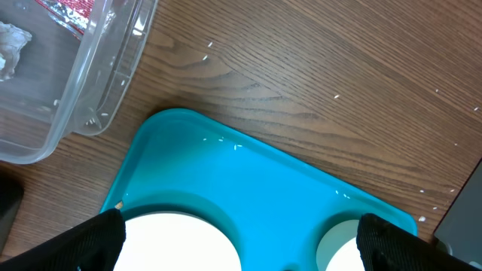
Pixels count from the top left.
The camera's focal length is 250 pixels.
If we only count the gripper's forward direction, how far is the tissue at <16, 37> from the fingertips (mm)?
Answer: 165 millimeters
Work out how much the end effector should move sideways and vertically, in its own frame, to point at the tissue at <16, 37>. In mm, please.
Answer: left 203 millimeters / up 56 millimeters
